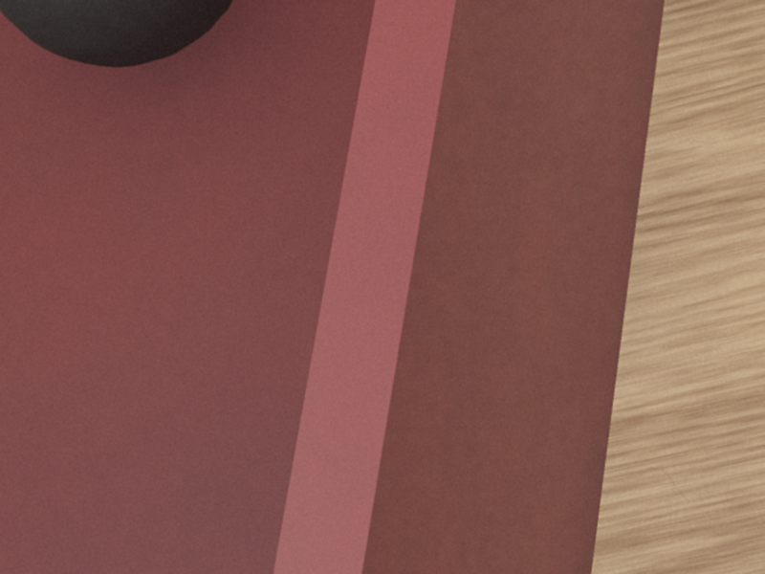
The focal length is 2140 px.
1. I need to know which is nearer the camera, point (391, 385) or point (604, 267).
point (391, 385)
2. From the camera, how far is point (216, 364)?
494 millimetres
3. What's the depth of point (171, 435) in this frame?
491 millimetres
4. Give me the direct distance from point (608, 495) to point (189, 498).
95 millimetres
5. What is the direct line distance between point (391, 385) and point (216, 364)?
198 millimetres
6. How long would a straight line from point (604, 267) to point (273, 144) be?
100 millimetres
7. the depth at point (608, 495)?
463 millimetres
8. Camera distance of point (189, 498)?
484 millimetres
